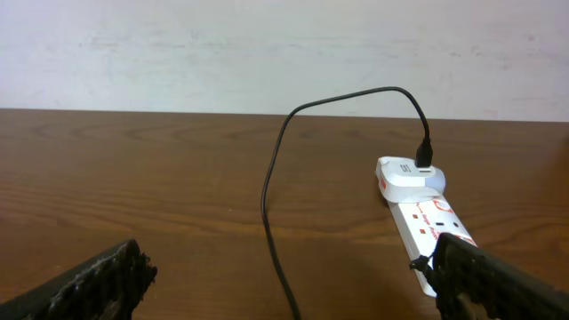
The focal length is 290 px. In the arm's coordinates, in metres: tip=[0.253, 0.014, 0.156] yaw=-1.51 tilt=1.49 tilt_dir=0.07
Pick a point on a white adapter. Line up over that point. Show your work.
White adapter: at (412, 185)
Where the gripper would land: below the picture
Error right in the picture ~ 0.141 m
Error up in the picture ~ 0.201 m
Picture right, in the arm's axes = (cos(yaw), sin(yaw)) = (cos(-1.51), sin(-1.51)) = (0.061, -0.998)
Picture up, in the arm's axes = (-sin(yaw), cos(yaw)) = (0.998, 0.061)
Move = error right * picture right + error up * picture up = 0.141 * (0.061, -0.998) + 0.201 * (0.998, 0.061) = (0.209, -0.128) m
New position = tip + move = (0.253, 0.014) + (0.209, -0.128) = (0.462, -0.114) m
Distance to move = sqrt(0.209**2 + (-0.128)**2) = 0.245 m
Lined up before moving (within 0.02 m)? 0.245 >= 0.02, so no
